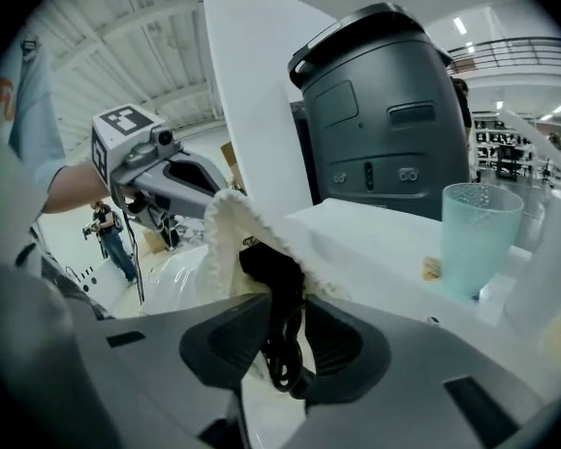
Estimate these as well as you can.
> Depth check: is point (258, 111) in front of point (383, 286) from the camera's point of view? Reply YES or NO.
NO
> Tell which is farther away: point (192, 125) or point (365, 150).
Point (192, 125) lies farther out.
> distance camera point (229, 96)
Roughly 406mm from the viewpoint.
